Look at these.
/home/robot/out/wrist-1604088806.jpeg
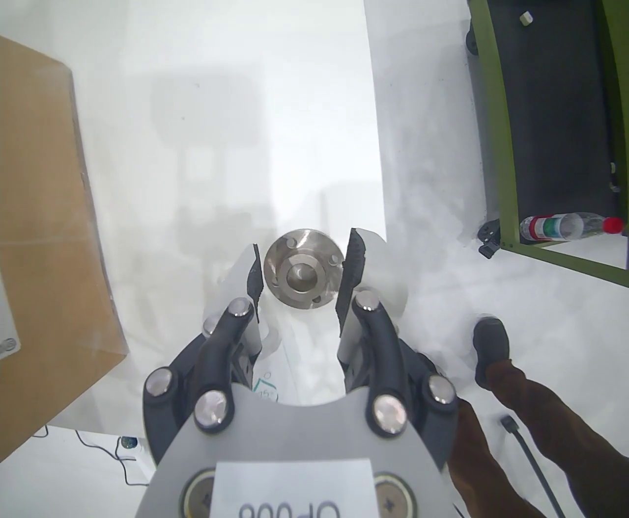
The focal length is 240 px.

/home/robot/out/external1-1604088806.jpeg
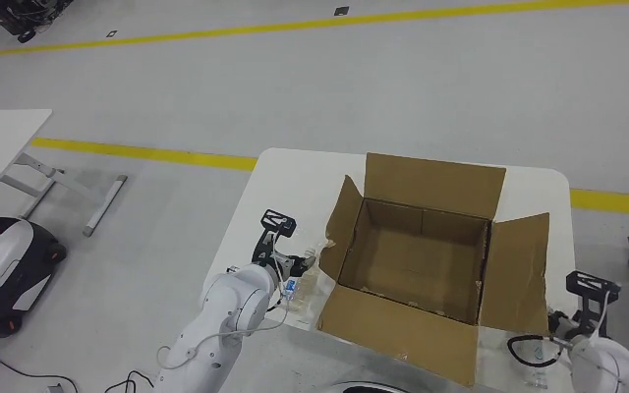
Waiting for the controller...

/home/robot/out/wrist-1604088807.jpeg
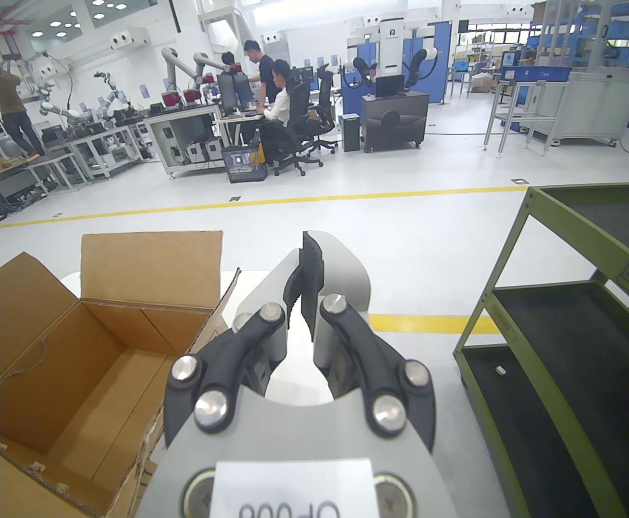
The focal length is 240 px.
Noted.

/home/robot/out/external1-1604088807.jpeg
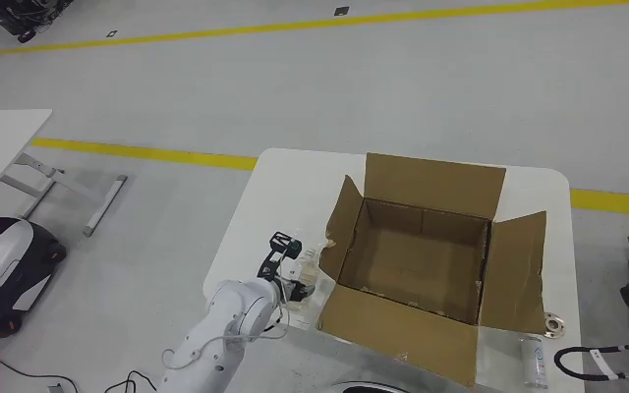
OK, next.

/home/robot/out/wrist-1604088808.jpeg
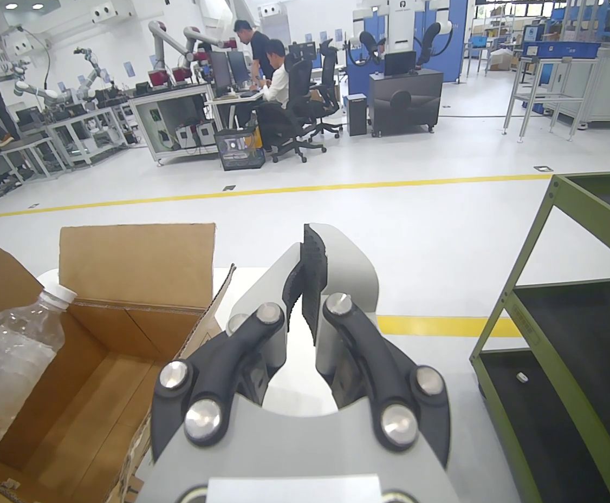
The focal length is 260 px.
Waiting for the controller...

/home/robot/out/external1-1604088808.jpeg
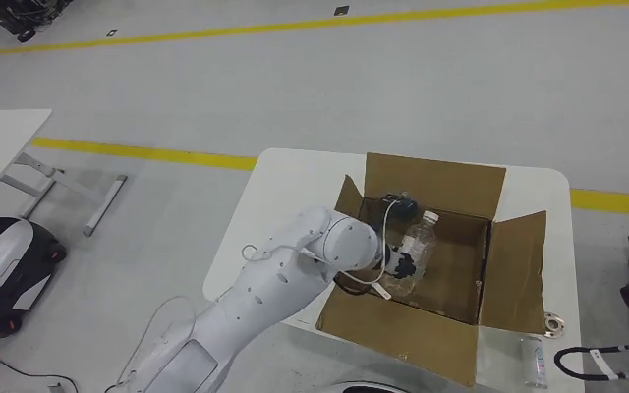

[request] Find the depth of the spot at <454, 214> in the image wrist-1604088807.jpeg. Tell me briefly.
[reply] 1816 mm.
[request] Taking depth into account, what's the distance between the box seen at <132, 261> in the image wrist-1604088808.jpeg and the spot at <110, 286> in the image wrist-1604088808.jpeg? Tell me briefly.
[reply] Close to 58 mm.
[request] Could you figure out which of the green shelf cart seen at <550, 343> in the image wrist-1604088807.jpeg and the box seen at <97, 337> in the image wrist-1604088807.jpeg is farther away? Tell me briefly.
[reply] It would be the green shelf cart.
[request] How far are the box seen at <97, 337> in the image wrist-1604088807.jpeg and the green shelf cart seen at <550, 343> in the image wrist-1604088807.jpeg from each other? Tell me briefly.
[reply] Roughly 1045 mm.
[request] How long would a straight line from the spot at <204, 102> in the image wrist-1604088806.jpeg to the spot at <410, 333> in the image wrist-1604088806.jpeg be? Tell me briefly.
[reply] The distance is about 897 mm.
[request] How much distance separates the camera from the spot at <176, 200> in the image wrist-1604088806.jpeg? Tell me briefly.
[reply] Somewhere near 171 mm.
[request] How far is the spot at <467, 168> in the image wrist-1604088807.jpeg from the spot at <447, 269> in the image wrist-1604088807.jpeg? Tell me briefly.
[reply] roughly 1743 mm
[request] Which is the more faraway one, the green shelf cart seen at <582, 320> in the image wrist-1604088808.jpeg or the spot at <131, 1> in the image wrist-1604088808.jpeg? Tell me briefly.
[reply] The spot at <131, 1> in the image wrist-1604088808.jpeg lies farther out.
